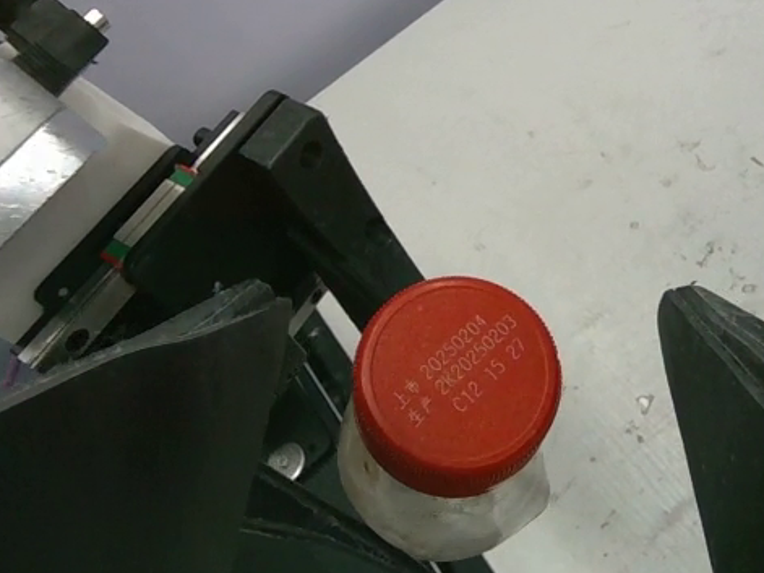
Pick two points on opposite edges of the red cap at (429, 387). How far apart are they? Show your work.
Actual size ≈ 4.0 cm
Endpoints: (354, 387), (560, 387)
Apparent size = 560 - 354 = 206 px
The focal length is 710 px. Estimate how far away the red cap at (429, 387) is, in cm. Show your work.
Distance from the camera = focal length * actual size / apparent size = 710 * 4.0 / 206 = 13.8 cm
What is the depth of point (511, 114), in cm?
65.8
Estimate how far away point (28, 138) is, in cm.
12.0
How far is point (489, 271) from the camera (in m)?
0.573
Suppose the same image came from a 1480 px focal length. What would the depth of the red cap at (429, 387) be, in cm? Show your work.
Distance from the camera = focal length * actual size / apparent size = 1480 * 4.0 / 206 = 28.7 cm
